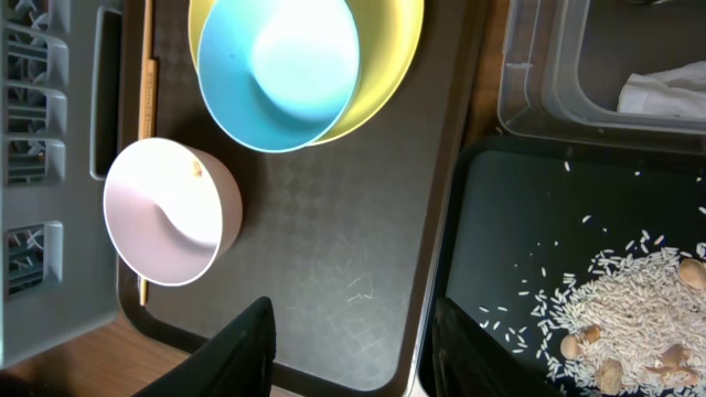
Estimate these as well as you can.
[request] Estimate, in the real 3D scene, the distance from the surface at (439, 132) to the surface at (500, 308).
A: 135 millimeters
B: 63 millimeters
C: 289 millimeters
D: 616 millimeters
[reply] A
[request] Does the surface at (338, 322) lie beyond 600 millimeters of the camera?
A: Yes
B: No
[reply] B
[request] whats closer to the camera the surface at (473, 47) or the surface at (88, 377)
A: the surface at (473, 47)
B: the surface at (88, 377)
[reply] A
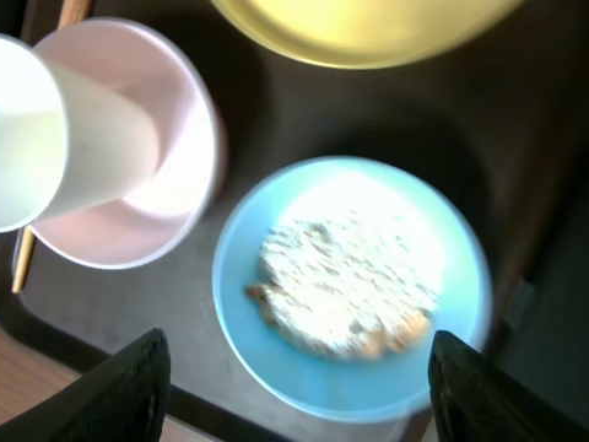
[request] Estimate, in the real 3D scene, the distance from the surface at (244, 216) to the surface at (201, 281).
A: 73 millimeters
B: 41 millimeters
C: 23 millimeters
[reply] A
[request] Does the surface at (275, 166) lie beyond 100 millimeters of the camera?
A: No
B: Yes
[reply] B
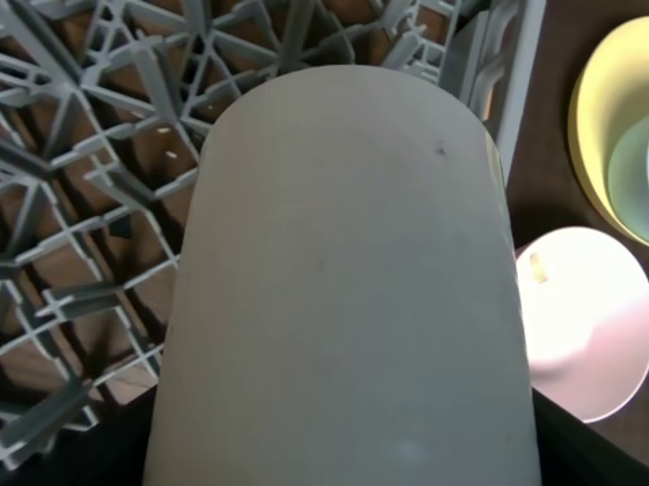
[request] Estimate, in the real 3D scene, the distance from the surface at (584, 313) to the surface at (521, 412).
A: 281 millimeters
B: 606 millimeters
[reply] A
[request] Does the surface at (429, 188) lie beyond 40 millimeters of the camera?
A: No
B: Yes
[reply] B
